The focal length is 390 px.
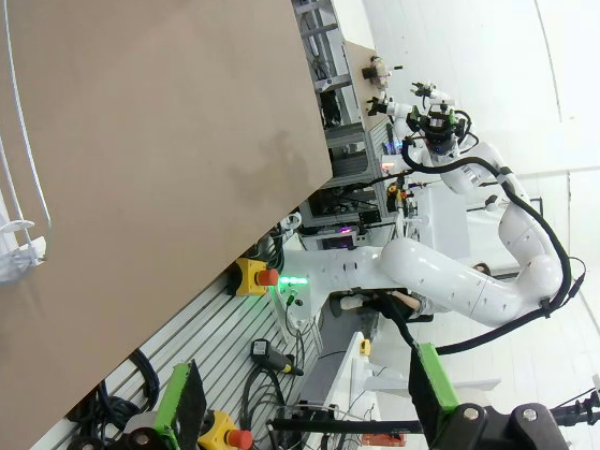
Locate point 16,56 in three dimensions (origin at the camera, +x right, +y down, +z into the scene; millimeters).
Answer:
(-280, -172, 290)

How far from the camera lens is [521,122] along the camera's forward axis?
3.73 m

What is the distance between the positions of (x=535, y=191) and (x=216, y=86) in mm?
4338

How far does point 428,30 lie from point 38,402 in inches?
176.29

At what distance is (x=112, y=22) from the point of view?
410 mm

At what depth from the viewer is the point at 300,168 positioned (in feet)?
3.01

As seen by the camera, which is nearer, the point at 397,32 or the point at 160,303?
the point at 160,303

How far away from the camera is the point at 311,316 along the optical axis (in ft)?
3.39

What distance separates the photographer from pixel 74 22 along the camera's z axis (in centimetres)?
35.6

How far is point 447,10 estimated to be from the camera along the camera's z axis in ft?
11.75

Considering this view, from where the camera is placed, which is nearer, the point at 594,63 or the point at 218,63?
the point at 218,63

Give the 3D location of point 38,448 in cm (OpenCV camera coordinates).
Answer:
(-34.0, 28.8, 36.4)

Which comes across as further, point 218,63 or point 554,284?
point 554,284

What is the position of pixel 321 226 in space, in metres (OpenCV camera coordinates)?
(0.170, 0.008, 3.076)

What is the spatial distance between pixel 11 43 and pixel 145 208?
258 mm

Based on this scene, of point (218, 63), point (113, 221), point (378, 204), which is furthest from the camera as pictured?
point (378, 204)

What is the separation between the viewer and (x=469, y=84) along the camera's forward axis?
12.506 ft

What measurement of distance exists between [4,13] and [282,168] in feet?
2.08

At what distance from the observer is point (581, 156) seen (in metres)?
3.54

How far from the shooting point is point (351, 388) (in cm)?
115.4

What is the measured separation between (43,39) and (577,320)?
436.2 cm

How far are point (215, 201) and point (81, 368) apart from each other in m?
0.33

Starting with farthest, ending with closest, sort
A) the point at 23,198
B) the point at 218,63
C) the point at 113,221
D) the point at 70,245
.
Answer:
the point at 218,63 > the point at 113,221 > the point at 70,245 > the point at 23,198
